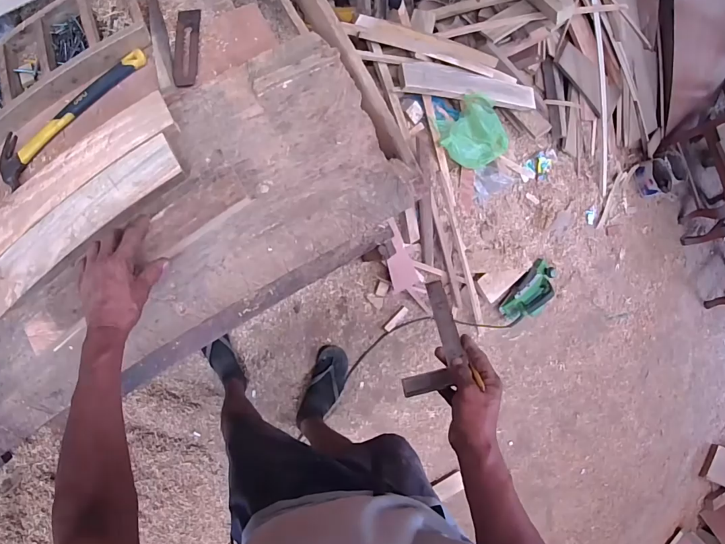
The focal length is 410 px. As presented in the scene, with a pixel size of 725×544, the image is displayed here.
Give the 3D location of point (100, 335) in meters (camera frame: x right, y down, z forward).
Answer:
(-0.310, 0.070, 0.410)

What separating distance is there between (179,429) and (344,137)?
3.722ft

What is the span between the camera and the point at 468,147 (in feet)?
4.053

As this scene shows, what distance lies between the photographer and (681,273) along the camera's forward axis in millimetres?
1731

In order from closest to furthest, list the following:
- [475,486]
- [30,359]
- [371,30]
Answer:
[475,486] → [30,359] → [371,30]

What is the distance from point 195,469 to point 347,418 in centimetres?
58.2

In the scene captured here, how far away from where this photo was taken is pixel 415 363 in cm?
144.3

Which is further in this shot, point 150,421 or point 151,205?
point 150,421

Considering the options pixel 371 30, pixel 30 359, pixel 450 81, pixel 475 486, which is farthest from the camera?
pixel 450 81

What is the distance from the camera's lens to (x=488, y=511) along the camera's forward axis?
421mm

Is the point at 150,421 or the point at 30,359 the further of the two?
the point at 150,421

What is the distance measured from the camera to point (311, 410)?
1.291 m

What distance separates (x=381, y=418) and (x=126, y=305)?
44.92 inches

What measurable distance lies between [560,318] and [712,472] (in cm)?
160.0

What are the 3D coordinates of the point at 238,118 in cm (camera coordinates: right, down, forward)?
(-20.3, -25.2, 62.0)

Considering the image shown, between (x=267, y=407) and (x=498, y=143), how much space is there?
3.906ft

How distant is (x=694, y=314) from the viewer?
171.9 centimetres

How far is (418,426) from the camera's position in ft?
4.722

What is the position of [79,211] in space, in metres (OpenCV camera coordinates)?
(-0.428, -0.098, 0.512)

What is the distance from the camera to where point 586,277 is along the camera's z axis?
63.13 inches

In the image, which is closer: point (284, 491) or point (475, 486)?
point (475, 486)

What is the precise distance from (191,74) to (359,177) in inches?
13.91

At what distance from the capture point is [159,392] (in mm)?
1222
